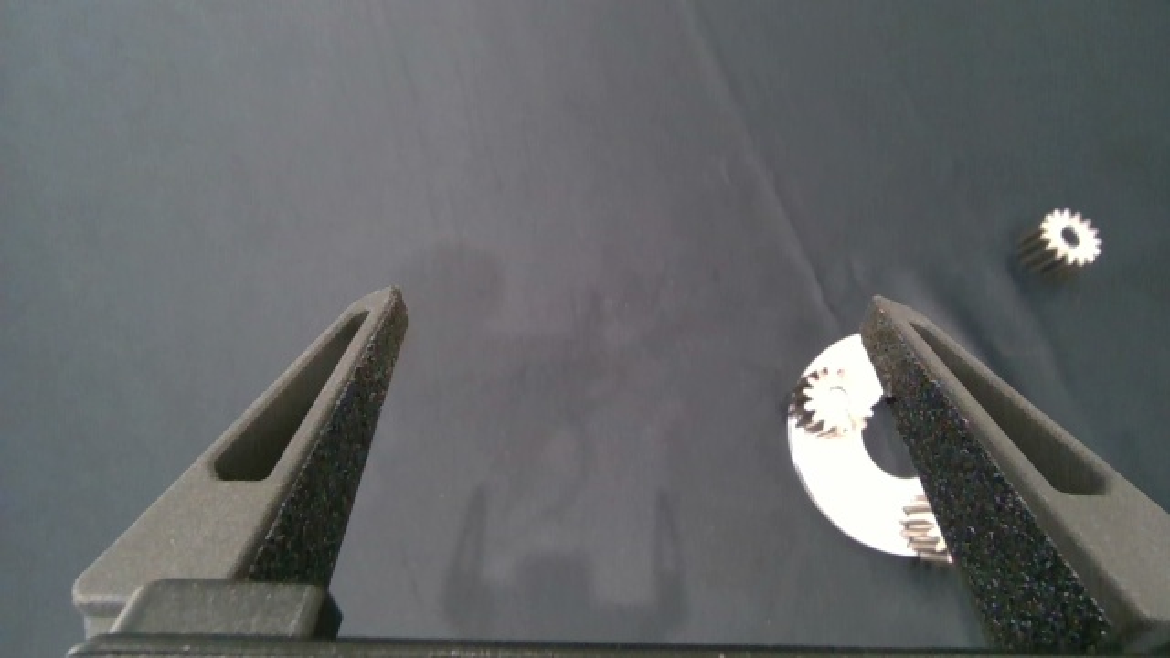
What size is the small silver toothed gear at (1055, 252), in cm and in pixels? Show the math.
True span ~ 5.0 cm
Edge pixels: (1037, 271), (1089, 219)
Span in pixels = sqrt((1089 - 1037)**2 + (271 - 219)**2) = 74 px
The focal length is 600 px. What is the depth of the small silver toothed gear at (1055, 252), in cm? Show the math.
Distance from the camera = focal length * true span / span in pixels = 600 * 5.0 / 74 = 40.5 cm
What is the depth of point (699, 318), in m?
0.389
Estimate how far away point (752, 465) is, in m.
0.360
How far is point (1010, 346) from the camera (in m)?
0.401
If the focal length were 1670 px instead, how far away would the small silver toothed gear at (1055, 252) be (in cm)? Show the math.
Distance from the camera = focal length * true span / span in pixels = 1670 * 5.0 / 74 = 112.8 cm
